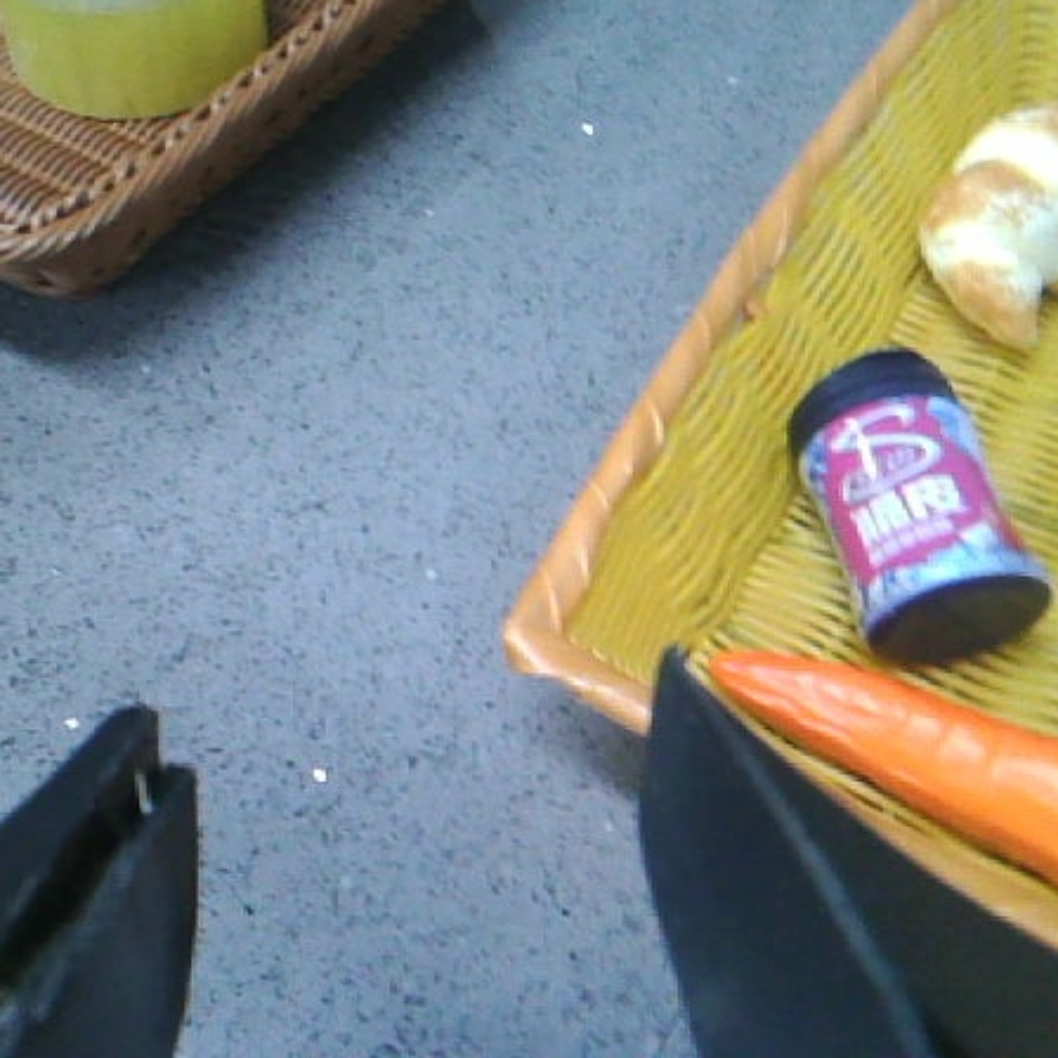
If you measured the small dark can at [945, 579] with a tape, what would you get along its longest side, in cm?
8.5
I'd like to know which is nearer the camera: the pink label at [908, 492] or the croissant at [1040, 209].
pink label
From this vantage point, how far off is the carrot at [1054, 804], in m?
0.272
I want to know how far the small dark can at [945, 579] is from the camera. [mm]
293
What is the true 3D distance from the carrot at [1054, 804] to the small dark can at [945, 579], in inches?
2.2
